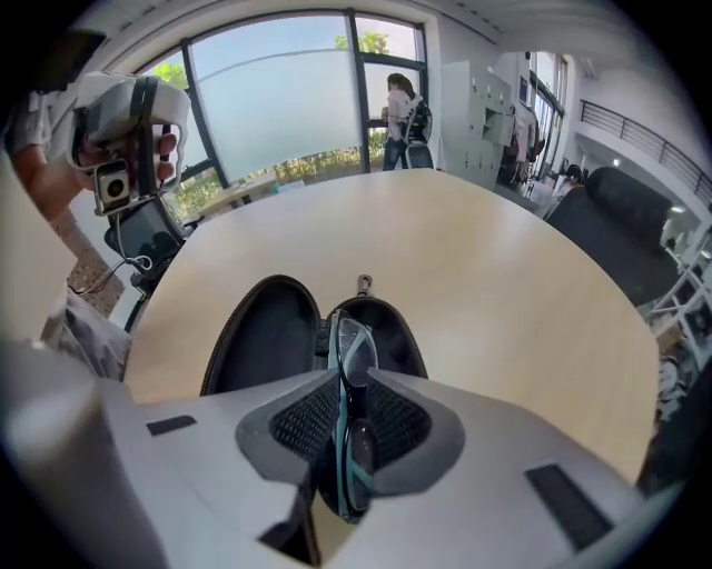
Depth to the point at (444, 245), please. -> ~25.4 cm
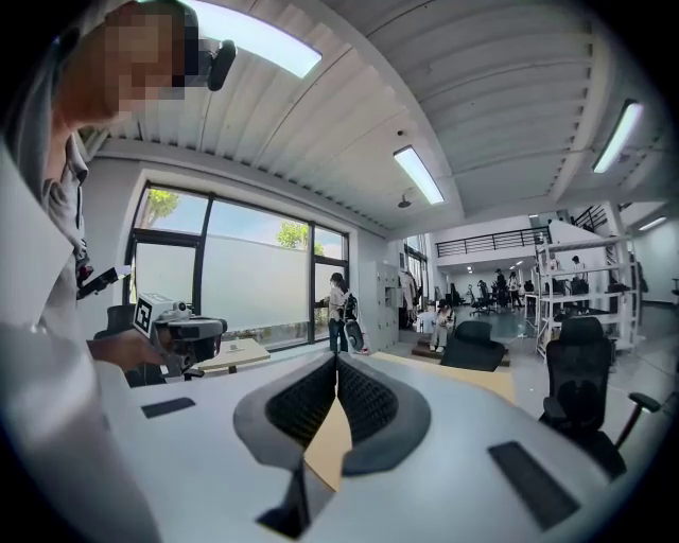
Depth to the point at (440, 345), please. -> ~257.9 cm
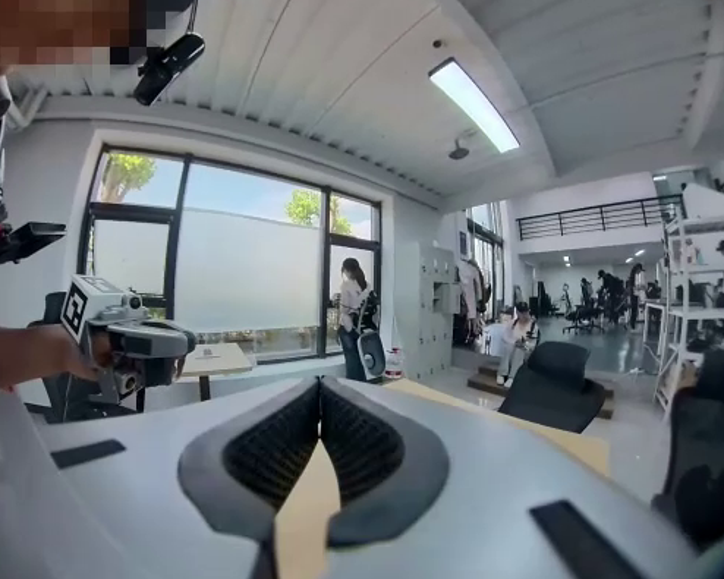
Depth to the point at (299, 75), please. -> ~120.1 cm
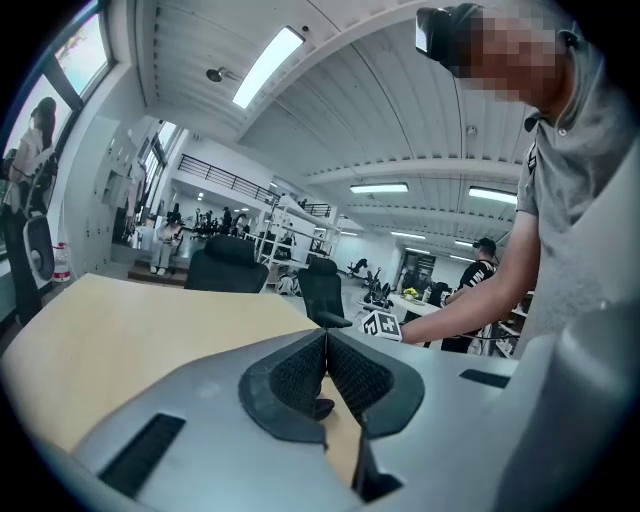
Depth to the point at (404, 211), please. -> ~368.0 cm
